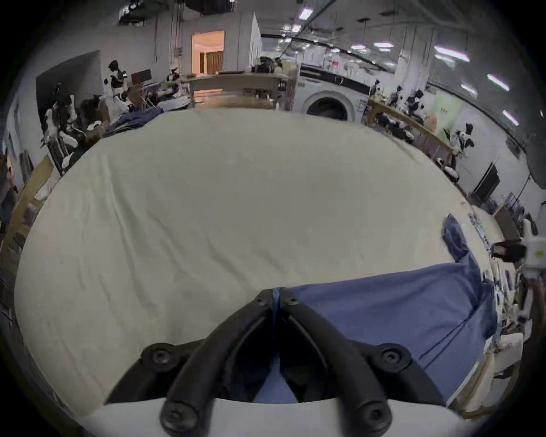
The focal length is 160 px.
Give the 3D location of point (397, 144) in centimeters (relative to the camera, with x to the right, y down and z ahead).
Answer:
(66.4, -39.6, 64.1)

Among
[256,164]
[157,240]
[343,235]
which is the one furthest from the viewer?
[256,164]

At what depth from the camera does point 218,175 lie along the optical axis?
0.920 ft

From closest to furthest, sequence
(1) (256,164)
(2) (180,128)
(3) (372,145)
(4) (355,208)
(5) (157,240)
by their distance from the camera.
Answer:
(5) (157,240) → (4) (355,208) → (1) (256,164) → (2) (180,128) → (3) (372,145)

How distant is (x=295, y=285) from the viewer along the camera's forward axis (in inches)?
6.81

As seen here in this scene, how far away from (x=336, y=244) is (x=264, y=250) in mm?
101

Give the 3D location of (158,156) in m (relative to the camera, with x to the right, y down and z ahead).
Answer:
(-0.280, -0.152, 0.311)

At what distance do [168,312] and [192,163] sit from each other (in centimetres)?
28.0

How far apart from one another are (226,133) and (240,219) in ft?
1.053

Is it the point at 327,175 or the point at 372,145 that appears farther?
the point at 372,145

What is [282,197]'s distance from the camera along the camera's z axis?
0.260 metres

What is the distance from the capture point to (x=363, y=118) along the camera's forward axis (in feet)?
3.441

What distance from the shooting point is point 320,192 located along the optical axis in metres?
0.282

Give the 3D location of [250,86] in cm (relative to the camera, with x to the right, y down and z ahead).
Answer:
(-17.5, -101.0, 96.0)

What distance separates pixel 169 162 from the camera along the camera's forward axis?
0.295 meters

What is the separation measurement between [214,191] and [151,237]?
0.123m

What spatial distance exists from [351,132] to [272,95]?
975 mm

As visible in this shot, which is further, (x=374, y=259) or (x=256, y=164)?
(x=256, y=164)

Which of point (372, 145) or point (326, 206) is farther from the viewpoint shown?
point (372, 145)

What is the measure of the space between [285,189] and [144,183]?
0.903 ft

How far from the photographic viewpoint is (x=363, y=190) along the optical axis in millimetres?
309

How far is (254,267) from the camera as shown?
0.596 feet

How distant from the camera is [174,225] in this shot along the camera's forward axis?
0.200 meters
